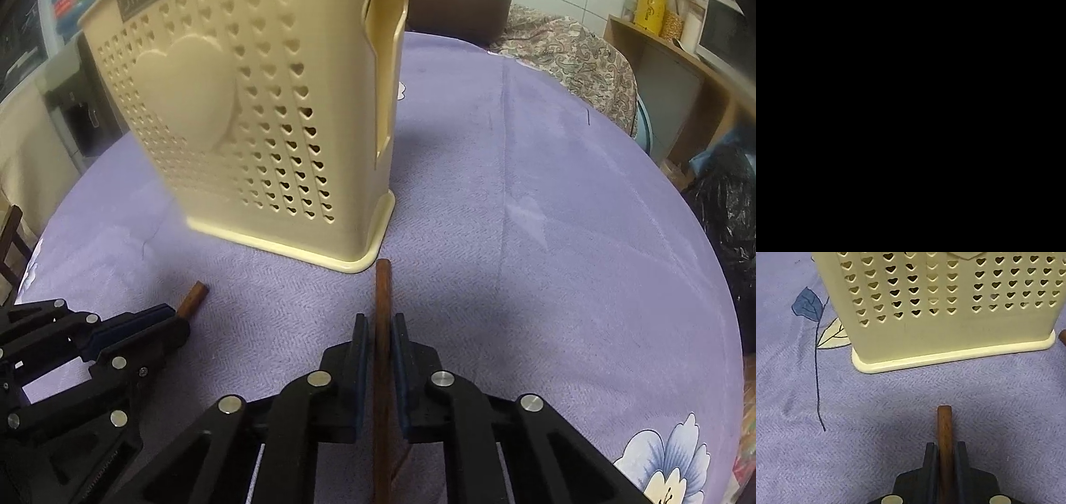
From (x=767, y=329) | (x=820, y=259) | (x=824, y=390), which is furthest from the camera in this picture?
(x=767, y=329)

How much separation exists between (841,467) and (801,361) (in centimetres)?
8.1

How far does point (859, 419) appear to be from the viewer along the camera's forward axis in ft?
0.473

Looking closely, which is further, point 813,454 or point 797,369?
point 797,369

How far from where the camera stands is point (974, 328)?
0.143m

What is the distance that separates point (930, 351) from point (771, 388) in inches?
4.24

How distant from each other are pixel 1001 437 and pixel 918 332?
2.75 inches

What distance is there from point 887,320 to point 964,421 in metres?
0.065

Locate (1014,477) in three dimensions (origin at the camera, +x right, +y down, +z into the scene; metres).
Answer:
(0.048, 0.048, 0.116)

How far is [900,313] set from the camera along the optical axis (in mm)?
134

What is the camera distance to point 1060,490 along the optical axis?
108mm

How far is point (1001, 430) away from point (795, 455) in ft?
0.367

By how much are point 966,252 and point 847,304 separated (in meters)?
0.059

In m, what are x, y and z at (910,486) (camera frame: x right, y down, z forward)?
(-0.001, 0.038, 0.090)

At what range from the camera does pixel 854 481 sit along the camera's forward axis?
12.5 centimetres

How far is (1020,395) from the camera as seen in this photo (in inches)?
5.57

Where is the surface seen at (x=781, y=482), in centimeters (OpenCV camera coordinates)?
(-7.2, 5.5, 12.7)

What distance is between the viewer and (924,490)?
0.086 metres

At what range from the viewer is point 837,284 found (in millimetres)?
113

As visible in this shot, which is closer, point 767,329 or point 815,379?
point 815,379

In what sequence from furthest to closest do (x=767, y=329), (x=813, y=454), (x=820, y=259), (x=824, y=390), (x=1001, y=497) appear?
(x=767, y=329) > (x=824, y=390) > (x=813, y=454) > (x=820, y=259) > (x=1001, y=497)

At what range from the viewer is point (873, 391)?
15.4 centimetres
